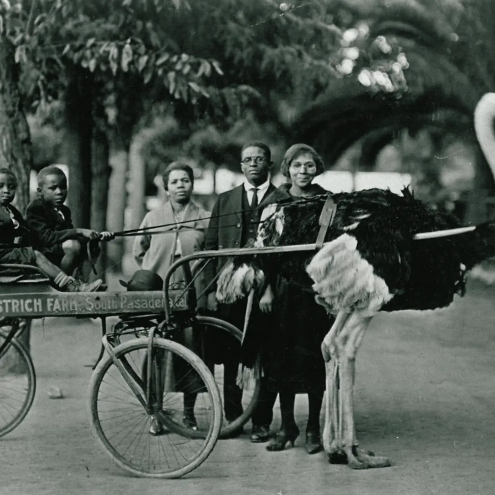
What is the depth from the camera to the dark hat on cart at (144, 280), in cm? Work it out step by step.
Edges: (119, 280), (163, 280)
Real size across the line of sight ≈ 28.5 cm
Size in pixels = 163 − 119 = 44 px
Focal length ≈ 920 px
Distance = focal length × real size ÷ size in pixels = 920 × 28.5 ÷ 44 = 595.9 cm
